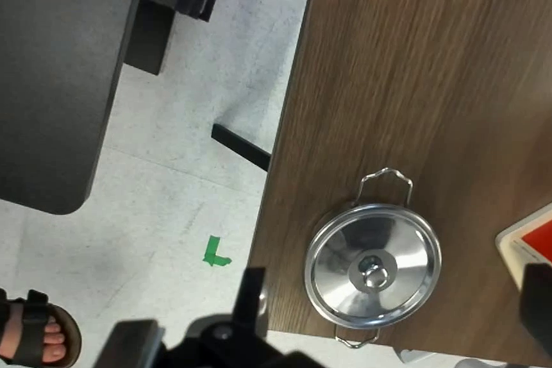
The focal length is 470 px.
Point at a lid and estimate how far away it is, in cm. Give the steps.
Position in the image: (372, 257)
Endpoints: (305, 266), (440, 266)
Apparent span = 440 - 305 = 135 px
Actual span ≈ 9.3 cm
Distance from the camera = focal length × actual span / apparent span = 470 × 9.3 / 135 = 32.4 cm
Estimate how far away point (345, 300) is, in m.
0.334
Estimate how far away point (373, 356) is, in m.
1.161
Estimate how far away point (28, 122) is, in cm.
28.3
